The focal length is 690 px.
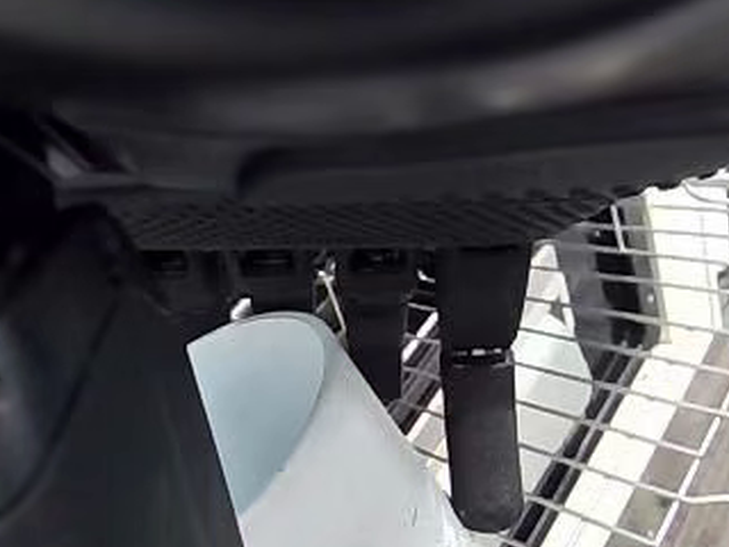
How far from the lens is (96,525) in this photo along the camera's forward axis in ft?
0.198

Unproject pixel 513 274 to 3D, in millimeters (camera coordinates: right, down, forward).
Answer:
(30, 0, 140)

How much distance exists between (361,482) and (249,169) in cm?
8.3

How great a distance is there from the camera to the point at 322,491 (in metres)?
0.121

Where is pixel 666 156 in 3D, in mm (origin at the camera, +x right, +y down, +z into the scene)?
(29, -11, 67)

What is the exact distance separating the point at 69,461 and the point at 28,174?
0.024 meters

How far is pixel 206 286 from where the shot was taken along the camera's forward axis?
13.3 cm

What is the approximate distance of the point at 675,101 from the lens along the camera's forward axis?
6.1 centimetres

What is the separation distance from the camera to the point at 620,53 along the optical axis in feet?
0.185

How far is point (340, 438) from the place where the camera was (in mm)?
127

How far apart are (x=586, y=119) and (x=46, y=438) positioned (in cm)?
5.3

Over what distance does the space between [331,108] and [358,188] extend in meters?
0.014

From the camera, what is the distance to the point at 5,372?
5.2 centimetres

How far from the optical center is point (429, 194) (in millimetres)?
72

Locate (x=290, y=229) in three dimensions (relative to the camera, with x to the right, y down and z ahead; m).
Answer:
(-0.009, -0.005, 0.086)

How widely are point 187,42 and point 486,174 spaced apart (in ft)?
0.102

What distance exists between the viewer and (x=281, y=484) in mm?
115
